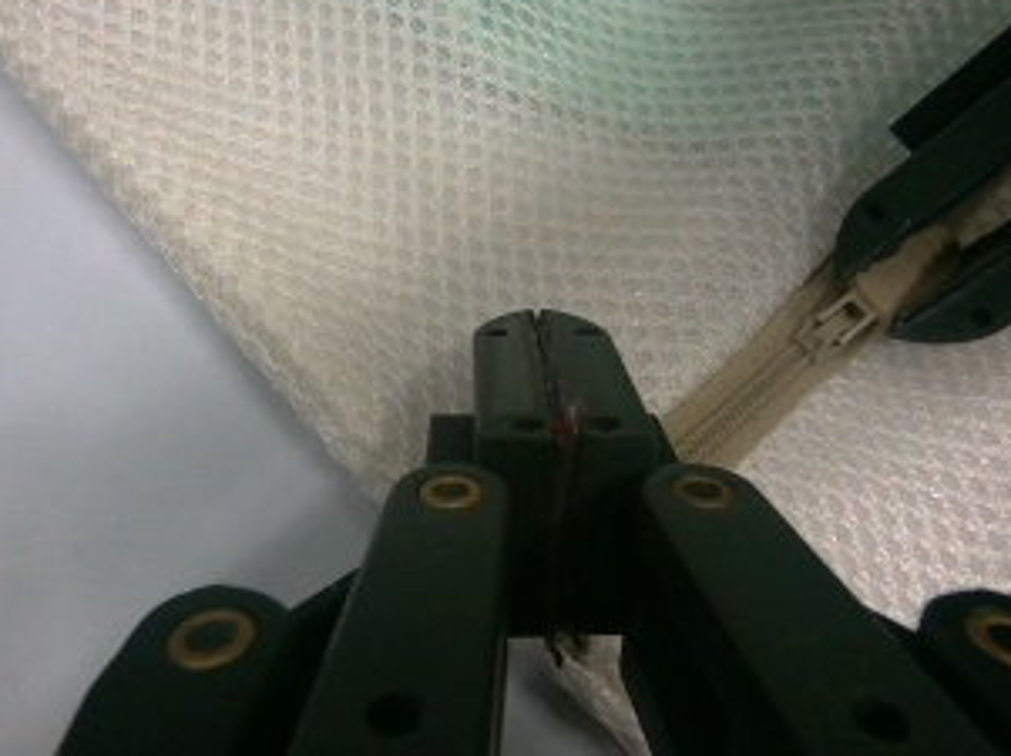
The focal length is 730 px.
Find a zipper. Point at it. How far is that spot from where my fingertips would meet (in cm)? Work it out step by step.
Where the fingertips would meet: pixel (532, 366), depth ≈ 11.2 cm
Zipper: pixel (834, 310), depth ≈ 10.9 cm
Forward = object depth - fingertip depth = 10.9 - 11.2 = -0.3 cm
Right of the fingertips ≈ 4.5 cm
Down from the fingertips ≈ -0.8 cm
Straight-line distance = sqrt(forward^2 + right^2 + down^2) = sqrt((-0.3)^2 + 4.5^2 + (-0.8)^2) = 4.6 cm
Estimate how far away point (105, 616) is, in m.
0.10
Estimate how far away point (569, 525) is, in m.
0.07
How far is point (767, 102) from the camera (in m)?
0.14
